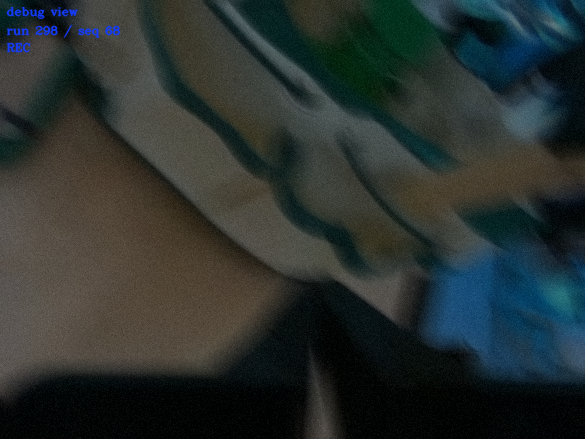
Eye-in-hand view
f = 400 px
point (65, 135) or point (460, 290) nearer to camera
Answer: point (65, 135)
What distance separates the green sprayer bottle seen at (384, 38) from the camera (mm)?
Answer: 171
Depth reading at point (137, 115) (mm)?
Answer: 171
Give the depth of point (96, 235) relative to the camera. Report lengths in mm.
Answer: 185
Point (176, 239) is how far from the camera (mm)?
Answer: 213
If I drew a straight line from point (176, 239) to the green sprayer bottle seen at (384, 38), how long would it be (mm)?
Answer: 143
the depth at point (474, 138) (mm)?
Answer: 201
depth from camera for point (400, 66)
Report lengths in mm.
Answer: 179
